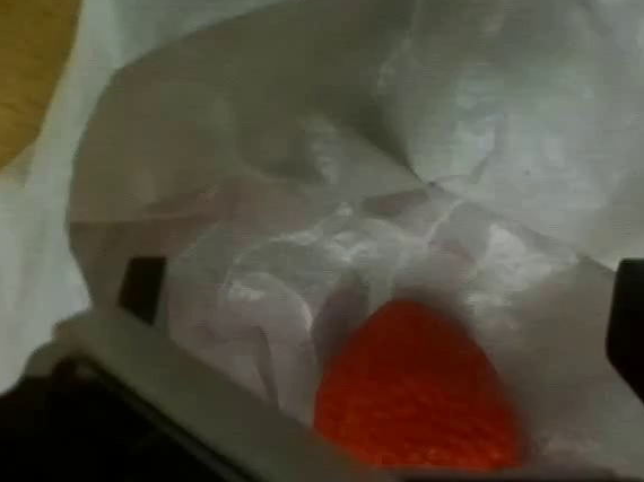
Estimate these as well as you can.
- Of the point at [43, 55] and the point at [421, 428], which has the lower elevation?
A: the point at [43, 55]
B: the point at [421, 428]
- A
